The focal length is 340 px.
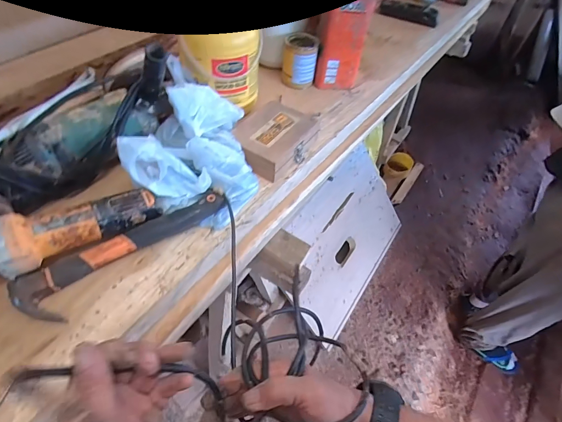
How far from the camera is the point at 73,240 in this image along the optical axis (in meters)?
0.474

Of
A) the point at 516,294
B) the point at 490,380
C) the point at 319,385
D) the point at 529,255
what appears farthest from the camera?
the point at 490,380

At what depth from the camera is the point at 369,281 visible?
1.551m

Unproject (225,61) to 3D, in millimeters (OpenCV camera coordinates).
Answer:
(-104, -279, 630)

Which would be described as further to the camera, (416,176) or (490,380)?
(416,176)

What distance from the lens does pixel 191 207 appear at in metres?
0.553

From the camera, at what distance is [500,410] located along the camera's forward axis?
1.320 meters

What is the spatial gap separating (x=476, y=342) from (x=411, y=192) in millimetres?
816

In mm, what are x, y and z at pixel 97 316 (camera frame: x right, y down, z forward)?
(-254, 145, 466)

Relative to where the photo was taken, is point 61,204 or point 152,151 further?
point 61,204

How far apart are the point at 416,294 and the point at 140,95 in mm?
1395

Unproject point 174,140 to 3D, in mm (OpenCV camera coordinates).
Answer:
(-198, -131, 623)

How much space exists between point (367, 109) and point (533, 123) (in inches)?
78.32

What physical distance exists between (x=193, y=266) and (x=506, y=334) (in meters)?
1.283

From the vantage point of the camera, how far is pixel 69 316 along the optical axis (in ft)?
1.506

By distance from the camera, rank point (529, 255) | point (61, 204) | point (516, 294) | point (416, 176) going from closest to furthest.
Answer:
1. point (61, 204)
2. point (529, 255)
3. point (516, 294)
4. point (416, 176)

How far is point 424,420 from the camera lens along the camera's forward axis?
1.072ft

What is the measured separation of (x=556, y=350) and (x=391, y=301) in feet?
2.385

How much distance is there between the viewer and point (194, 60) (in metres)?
0.621

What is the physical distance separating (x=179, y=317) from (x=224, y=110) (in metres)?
0.373

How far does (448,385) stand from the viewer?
1358 mm

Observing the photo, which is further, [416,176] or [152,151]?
[416,176]

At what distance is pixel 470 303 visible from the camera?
5.013 ft
